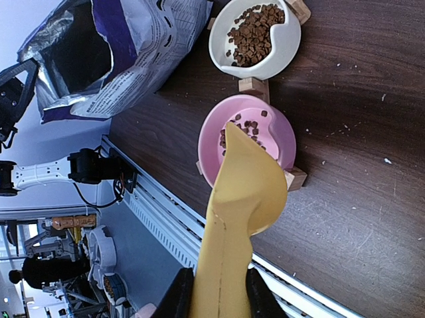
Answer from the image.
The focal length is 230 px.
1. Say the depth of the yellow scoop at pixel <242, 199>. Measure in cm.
Somewhere near 11.5 cm.
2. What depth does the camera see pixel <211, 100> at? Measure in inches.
About 14.5 in.
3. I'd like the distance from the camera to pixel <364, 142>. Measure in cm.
20.9 cm from the camera.
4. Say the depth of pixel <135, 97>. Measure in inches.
13.0 in or so.
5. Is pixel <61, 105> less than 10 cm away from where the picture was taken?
No
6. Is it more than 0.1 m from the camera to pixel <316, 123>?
Yes
